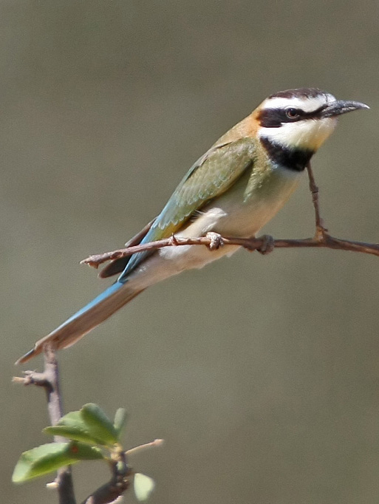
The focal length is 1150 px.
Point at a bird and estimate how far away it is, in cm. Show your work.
Pixel: (217, 199)
Edge pixels: (16, 362), (332, 96)
Apparent span = sqrt((332 - 16)^2 + (362 - 96)^2) = 413 px
Physical span ≈ 18.7 cm
Depth = focal length * physical span / apparent span = 1150 * 18.7 / 413 = 52.1 cm
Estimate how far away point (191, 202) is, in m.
0.534
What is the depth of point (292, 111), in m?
0.513
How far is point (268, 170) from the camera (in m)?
0.517
